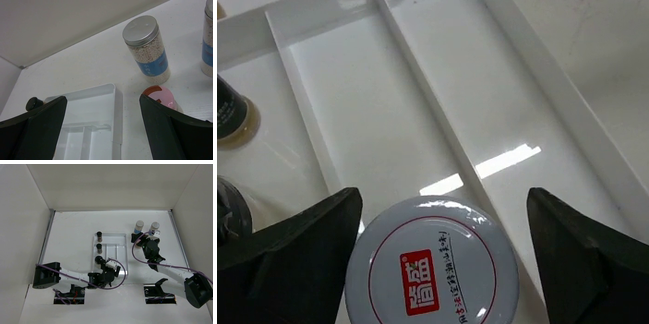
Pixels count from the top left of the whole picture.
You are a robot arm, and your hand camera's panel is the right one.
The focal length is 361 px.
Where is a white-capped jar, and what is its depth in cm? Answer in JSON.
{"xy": [431, 284], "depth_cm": 10.8}
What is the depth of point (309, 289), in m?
0.101
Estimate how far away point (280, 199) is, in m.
0.232
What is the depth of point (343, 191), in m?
0.138
